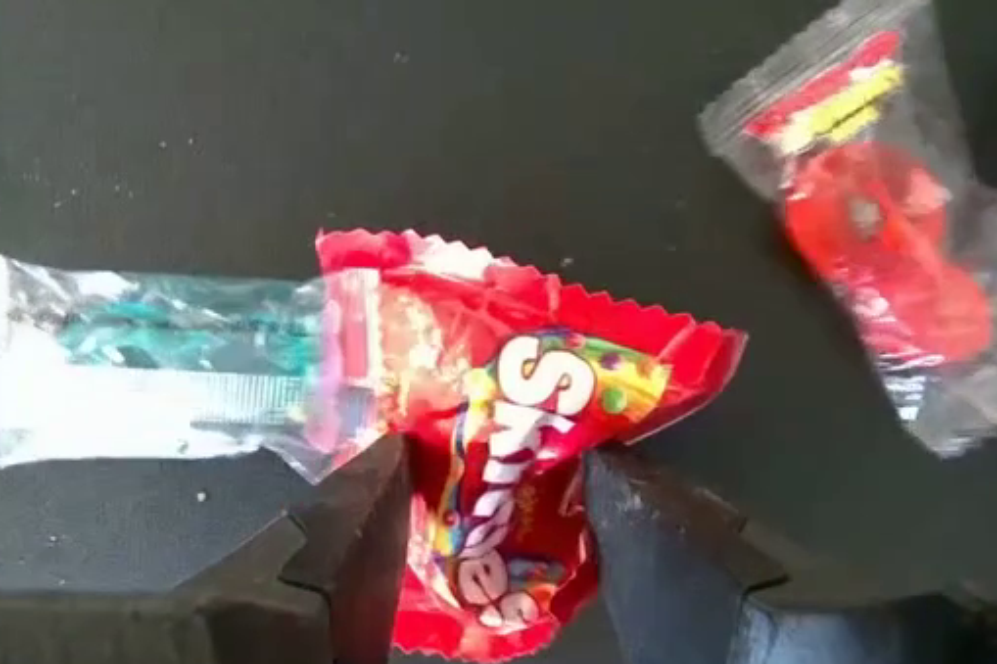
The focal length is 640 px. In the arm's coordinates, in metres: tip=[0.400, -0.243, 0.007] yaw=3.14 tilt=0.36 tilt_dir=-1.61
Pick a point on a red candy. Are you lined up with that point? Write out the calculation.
Red candy: at (510, 471)
Where the gripper would land: (503, 467)
Gap right in the picture ~ 0.000 m
Gap up in the picture ~ 0.001 m
Picture right, in the arm's axes = (cos(yaw), sin(yaw)) = (cos(3.14), sin(3.14)) = (-1.000, 0.002)
Picture up, in the arm's axes = (-sin(yaw), cos(yaw)) = (-0.002, -1.000)
Move = gap right * picture right + gap up * picture up = 0.000 * (-1.000, 0.002) + 0.001 * (-0.002, -1.000) = (0.000, -0.001) m
Target = tip + move = (0.400, -0.243) + (0.000, -0.001) = (0.400, -0.244) m
Distance to move = sqrt(0.000**2 + (-0.001)**2) = 0.001 m
Lined up (within 0.02 m)? 0.001 < 0.02, so yes
